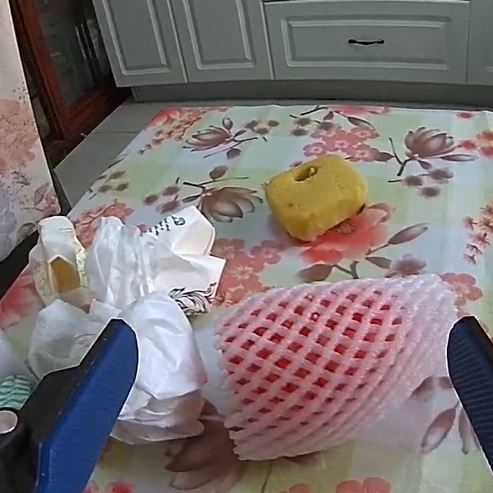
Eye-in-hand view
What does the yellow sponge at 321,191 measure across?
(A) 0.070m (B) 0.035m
(A)
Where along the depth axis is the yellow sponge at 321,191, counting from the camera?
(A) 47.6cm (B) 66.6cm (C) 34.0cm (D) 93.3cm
(C)
